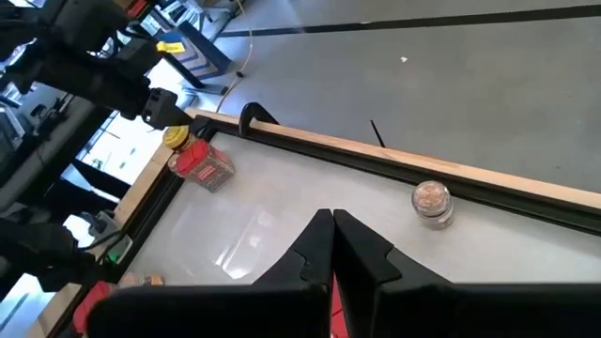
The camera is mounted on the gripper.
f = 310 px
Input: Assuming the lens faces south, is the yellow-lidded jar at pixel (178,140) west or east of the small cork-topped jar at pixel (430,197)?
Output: east
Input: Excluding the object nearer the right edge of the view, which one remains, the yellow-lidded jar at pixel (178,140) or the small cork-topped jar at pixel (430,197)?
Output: the yellow-lidded jar
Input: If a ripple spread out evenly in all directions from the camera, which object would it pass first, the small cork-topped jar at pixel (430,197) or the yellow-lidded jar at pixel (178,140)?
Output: the small cork-topped jar
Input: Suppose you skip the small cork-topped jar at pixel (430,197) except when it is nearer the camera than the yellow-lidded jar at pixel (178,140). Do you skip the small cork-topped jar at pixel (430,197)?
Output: no
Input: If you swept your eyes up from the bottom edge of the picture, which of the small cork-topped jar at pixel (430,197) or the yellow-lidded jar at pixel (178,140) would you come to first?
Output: the small cork-topped jar
